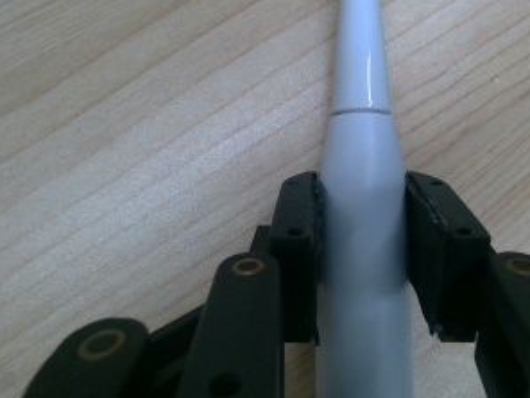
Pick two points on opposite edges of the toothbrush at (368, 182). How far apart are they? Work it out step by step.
True size ≈ 1.9 cm
Edges: (323, 182), (403, 182)
Size in pixels = 403 − 323 = 80 px
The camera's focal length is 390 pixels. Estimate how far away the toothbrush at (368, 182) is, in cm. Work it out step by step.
Distance from the camera = focal length × true size ÷ size in pixels = 390 × 1.9 ÷ 80 = 9.3 cm
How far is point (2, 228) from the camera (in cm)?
10.5
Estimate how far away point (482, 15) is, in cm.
11.7
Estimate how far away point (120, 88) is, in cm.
10.8
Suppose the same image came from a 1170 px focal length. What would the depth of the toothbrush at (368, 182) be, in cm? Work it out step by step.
Distance from the camera = focal length × true size ÷ size in pixels = 1170 × 1.9 ÷ 80 = 27.8 cm
